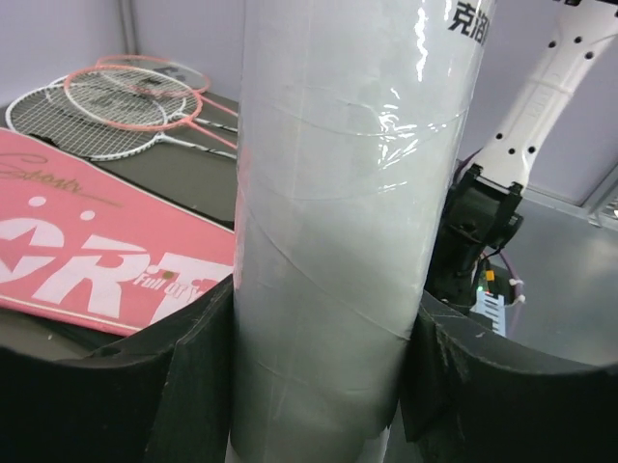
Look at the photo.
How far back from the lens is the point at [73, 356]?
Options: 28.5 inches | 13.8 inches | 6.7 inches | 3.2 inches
13.8 inches
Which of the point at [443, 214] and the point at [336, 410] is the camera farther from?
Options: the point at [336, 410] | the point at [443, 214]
the point at [443, 214]
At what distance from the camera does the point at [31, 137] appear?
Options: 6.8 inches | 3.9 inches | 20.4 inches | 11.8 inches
20.4 inches
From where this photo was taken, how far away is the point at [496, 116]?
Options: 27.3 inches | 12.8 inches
27.3 inches
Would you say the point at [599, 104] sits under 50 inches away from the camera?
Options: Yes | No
Yes
